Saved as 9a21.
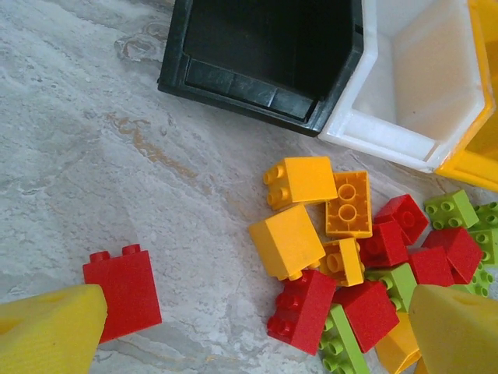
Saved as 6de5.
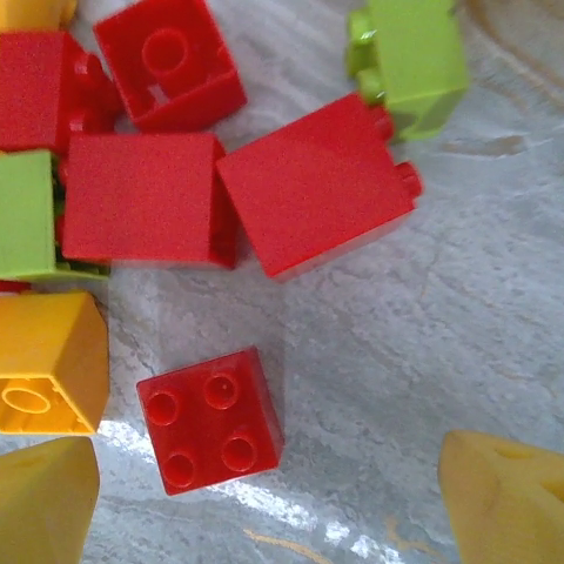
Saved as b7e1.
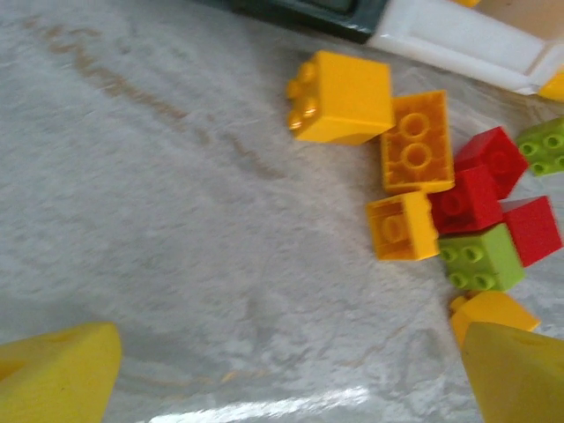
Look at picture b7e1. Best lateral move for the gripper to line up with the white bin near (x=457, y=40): right.
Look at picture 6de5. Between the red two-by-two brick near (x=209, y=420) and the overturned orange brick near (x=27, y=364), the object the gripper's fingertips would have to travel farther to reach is the overturned orange brick.
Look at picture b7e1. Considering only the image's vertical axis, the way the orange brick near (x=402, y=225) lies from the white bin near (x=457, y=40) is down.
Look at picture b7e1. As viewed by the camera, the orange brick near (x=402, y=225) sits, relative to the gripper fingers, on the right.
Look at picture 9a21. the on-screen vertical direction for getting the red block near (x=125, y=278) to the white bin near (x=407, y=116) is up
